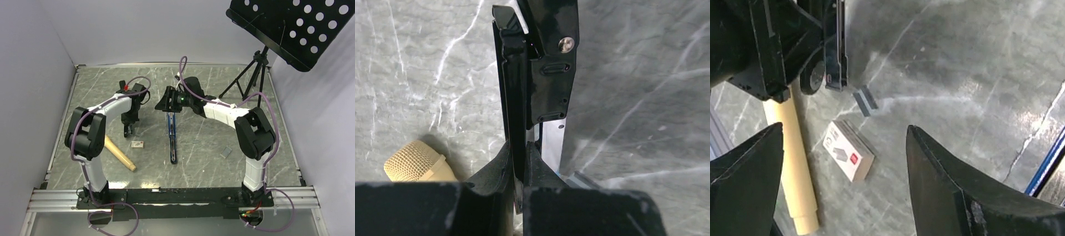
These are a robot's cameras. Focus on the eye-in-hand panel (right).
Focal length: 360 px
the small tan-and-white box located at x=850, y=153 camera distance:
327 mm
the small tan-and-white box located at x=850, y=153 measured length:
59 mm
